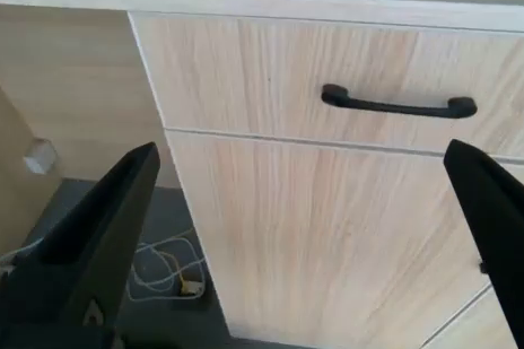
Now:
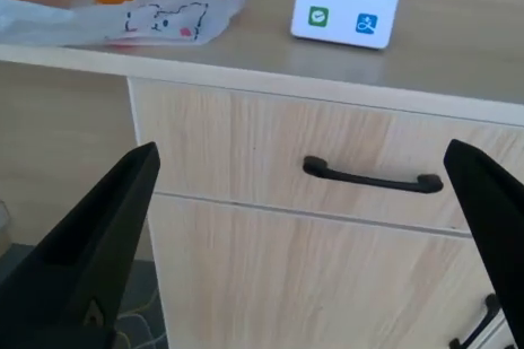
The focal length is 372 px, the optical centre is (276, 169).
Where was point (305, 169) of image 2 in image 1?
[324, 99]
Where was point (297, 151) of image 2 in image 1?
[315, 80]
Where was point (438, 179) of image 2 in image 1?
[471, 101]
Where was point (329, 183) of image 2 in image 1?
[350, 112]
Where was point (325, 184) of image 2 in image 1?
[347, 113]
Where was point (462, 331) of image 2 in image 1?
hidden
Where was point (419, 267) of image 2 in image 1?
[449, 192]
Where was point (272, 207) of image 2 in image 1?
[293, 139]
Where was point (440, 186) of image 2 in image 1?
[474, 110]
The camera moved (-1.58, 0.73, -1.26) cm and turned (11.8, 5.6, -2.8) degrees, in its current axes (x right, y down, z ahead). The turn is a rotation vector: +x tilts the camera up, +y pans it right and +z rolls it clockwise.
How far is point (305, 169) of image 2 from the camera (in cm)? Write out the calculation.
Match in image 1: (324, 99)
Lens distortion: small
Without the rotation = (324, 99) rotated by (-11.8, -5.6, 2.8) degrees = (288, 178)
Shift in x = 288 - 305 = -17 px
Pixels from centre = 288 - 276 = 12 px
Depth = (focal length * move right - pixels from centre * move ahead) / shift = (372 * (-1.58) - 12 * (-1.26)) / (-17) = (-587.76 - (-15.12)) / (-17) = -572.64 / (-17) = 33.7 cm
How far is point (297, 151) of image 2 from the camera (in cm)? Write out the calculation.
Match in image 1: (315, 80)
Lens distortion: small
Without the rotation = (315, 80) rotated by (-11.8, -5.6, 2.8) degrees = (280, 160)
Shift in x = 280 - 297 = -17 px
Pixels from centre = 280 - 276 = 4 px
Depth = (focal length * move right - pixels from centre * move ahead) / shift = (372 * (-1.58) - 4 * (-1.26)) / (-17) = (-587.76 - (-5.04)) / (-17) = -582.72 / (-17) = 34.3 cm
